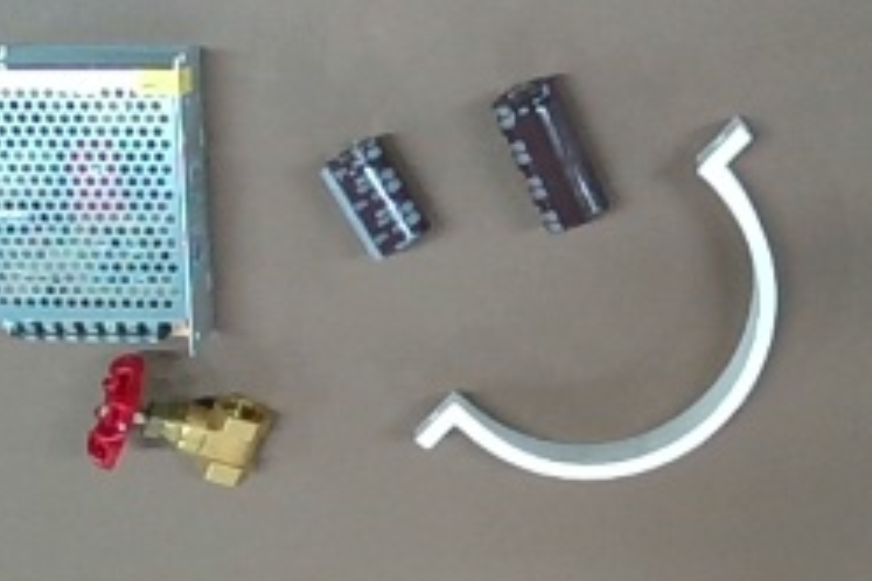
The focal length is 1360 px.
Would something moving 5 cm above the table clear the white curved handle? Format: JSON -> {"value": true}
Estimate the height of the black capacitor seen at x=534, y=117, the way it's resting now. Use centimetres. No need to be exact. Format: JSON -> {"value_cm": 2}
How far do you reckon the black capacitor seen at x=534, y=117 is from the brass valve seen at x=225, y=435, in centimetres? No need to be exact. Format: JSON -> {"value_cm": 20}
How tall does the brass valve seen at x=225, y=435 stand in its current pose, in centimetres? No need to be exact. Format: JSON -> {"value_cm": 2}
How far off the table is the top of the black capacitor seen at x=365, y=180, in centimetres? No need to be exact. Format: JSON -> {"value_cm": 3}
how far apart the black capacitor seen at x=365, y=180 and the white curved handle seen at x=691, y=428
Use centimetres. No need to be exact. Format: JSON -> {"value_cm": 18}
